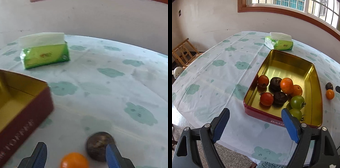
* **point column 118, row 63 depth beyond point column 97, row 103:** 5.4in.
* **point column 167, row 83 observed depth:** 12.5in.
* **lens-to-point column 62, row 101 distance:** 10.4in.
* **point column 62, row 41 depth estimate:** 14.9in.
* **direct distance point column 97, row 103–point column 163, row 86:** 7.2in.
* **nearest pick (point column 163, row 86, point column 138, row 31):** Point column 163, row 86.
